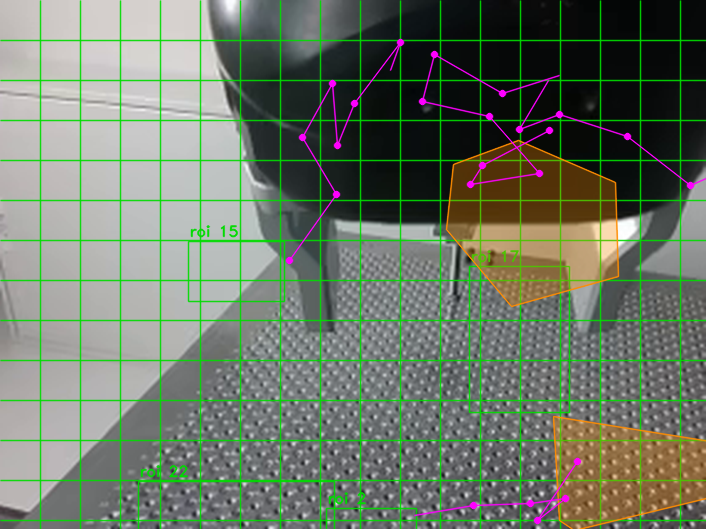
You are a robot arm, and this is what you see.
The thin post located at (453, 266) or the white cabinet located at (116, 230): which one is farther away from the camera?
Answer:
The white cabinet.
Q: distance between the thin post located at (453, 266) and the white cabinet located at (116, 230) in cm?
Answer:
About 116.1 cm.
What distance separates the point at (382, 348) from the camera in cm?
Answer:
About 81.6 cm.
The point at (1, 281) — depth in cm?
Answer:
About 202.6 cm.
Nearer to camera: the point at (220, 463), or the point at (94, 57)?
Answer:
The point at (220, 463).
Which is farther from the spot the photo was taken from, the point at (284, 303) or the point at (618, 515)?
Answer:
The point at (284, 303).
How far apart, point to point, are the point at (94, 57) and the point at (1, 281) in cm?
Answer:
About 63.7 cm.
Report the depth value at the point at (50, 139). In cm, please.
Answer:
About 178.0 cm.
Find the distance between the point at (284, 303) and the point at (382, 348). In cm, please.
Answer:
About 15.2 cm.
